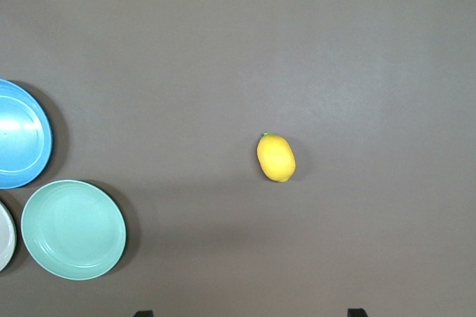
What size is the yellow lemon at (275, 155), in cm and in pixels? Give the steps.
Real size ≈ 8.9 cm
Opposite edges: (268, 133), (284, 181)
Apparent size = √((284 − 268)² + (181 − 133)²) = 51 px
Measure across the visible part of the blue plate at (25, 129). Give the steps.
Real size ≈ 16.6 cm
Opposite edges: (26, 91), (26, 184)
Apparent size = 184 − 91 = 93 px
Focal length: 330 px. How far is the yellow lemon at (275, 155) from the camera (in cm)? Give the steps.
Distance from the camera = focal length × real size ÷ apparent size = 330 × 8.9 ÷ 51 = 57.6 cm
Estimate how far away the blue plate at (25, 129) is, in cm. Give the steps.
Distance from the camera = focal length × real size ÷ apparent size = 330 × 16.6 ÷ 93 = 58.9 cm
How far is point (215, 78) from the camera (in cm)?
58.6
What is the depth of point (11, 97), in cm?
58.5
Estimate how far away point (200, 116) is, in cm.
59.9
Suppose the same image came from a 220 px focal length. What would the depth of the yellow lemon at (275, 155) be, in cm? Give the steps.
Distance from the camera = focal length × real size ÷ apparent size = 220 × 8.9 ÷ 51 = 38.4 cm
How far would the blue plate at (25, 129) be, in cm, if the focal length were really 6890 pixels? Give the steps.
Distance from the camera = focal length × real size ÷ apparent size = 6890 × 16.6 ÷ 93 = 1229.8 cm
